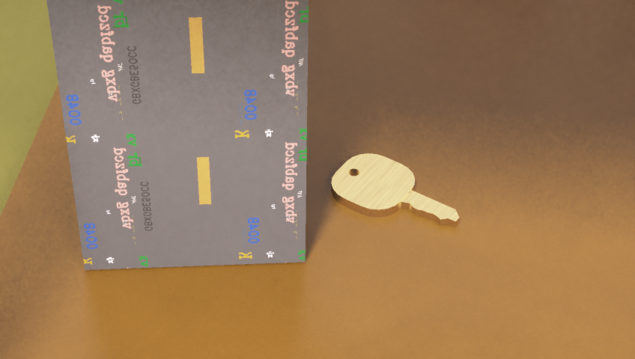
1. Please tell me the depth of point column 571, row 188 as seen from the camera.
around 490 mm
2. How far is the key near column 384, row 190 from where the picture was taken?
around 482 mm
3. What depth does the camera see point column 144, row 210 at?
around 439 mm
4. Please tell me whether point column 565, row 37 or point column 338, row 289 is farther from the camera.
point column 565, row 37
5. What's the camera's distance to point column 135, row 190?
around 433 mm
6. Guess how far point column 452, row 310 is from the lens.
around 445 mm
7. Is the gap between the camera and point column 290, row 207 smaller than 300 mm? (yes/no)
no
